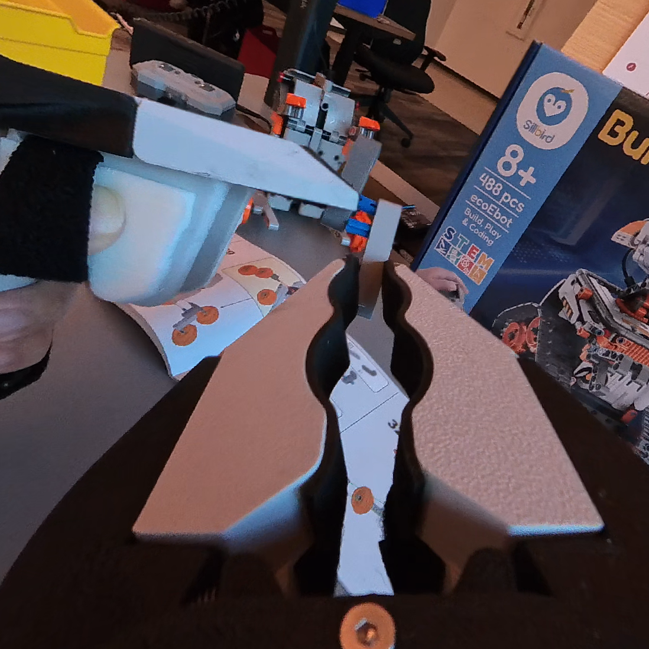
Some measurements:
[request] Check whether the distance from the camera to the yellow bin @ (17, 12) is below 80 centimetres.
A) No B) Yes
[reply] B
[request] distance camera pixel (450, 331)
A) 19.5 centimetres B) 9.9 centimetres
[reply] B
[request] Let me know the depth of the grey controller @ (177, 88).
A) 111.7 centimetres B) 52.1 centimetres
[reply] B
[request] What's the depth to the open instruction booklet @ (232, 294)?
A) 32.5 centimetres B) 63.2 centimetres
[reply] A
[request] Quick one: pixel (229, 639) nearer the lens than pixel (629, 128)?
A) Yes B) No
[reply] A
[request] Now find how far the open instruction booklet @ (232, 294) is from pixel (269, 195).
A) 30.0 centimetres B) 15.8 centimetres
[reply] B
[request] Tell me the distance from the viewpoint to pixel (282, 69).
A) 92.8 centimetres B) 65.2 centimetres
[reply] B
